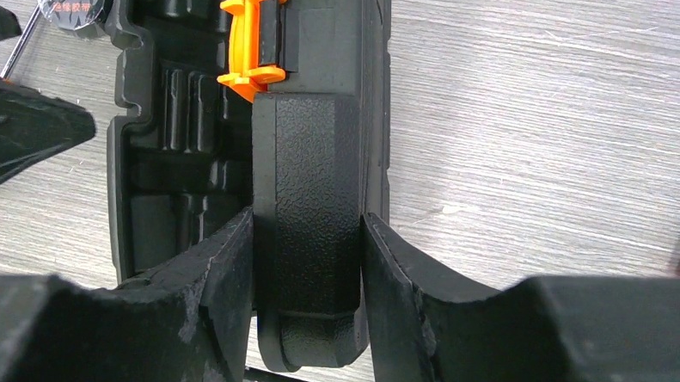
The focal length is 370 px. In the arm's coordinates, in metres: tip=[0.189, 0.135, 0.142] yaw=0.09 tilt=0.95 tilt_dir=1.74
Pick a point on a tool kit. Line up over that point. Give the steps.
Tool kit: pixel (253, 237)
Where the gripper would land: (309, 219)
Error right in the image ≈ -0.017 m
Error up in the image ≈ -0.004 m
Image right, in the arm's axes = (cos(yaw), sin(yaw)) = (cos(0.09), sin(0.09)) = (0.996, 0.090)
Image up, in the arm's axes = (-sin(yaw), cos(yaw)) = (-0.090, 0.996)
Move = error right × image right + error up × image up = -0.017 × (0.996, 0.090) + (-0.004) × (-0.090, 0.996) = (-0.017, -0.006) m
Goal = tip + move = (0.189, 0.135) + (-0.017, -0.006) = (0.172, 0.129) m
Length of the move = √((-0.017)² + (-0.006)²) = 0.018 m
Lined up before moving (within 0.02 m)? 0.018 < 0.02, so yes
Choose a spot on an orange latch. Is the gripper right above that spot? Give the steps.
Orange latch: pixel (248, 77)
Where the gripper would land: (309, 219)
Error right in the image ≈ -0.019 m
Error up in the image ≈ 0.050 m
Image right, in the arm's axes = (cos(yaw), sin(yaw)) = (cos(0.09), sin(0.09)) = (0.996, 0.090)
Image up, in the arm's axes = (-sin(yaw), cos(yaw)) = (-0.090, 0.996)
Move = error right × image right + error up × image up = -0.019 × (0.996, 0.090) + 0.050 × (-0.090, 0.996) = (-0.023, 0.048) m
Goal = tip + move = (0.189, 0.135) + (-0.023, 0.048) = (0.166, 0.183) m
Length of the move = √((-0.023)² + 0.048²) = 0.053 m
Lined up (within 0.02 m)? 0.053 ≥ 0.02, so no
